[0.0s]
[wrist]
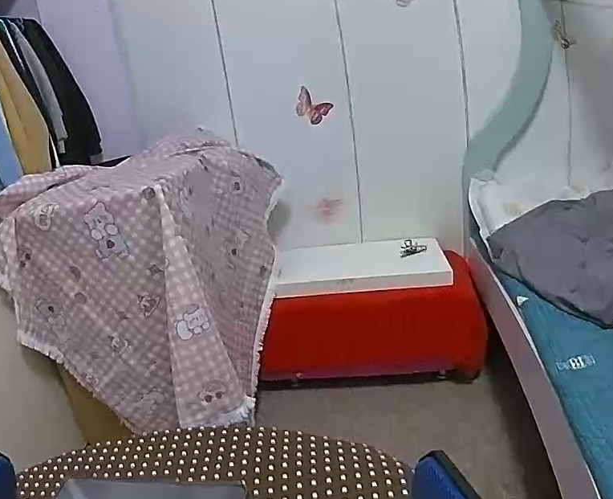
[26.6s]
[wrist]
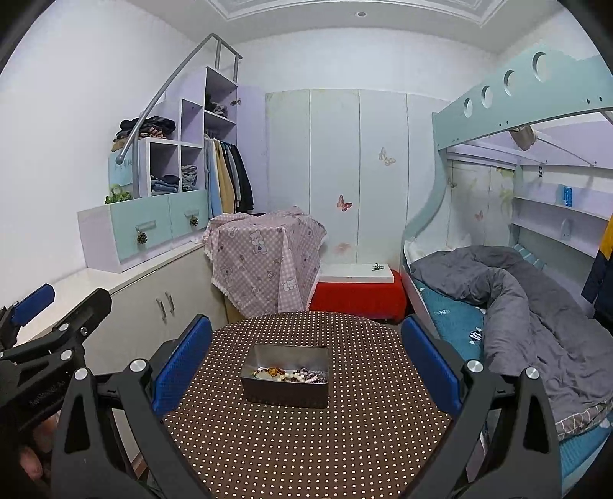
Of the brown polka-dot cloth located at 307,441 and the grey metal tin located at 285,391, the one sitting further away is the grey metal tin.
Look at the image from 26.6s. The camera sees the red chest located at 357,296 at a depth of 1.65 m.
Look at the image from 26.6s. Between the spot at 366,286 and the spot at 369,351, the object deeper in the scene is the spot at 366,286.
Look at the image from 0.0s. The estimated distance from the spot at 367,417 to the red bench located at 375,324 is 0.28 m.
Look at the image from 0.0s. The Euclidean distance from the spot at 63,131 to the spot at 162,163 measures 0.42 m.
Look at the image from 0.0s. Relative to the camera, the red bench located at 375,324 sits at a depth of 1.48 m.
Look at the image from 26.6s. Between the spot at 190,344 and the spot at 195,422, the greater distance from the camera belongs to the spot at 195,422.
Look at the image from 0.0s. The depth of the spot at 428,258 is 1.55 m.
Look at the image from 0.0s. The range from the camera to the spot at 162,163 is 1.24 m.
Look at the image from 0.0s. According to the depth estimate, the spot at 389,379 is 1.62 m from the camera.
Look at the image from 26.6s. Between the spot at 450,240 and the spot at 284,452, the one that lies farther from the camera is the spot at 450,240.
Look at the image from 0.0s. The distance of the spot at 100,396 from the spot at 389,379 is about 0.94 m.
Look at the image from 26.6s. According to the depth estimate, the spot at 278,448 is 0.25 m from the camera.
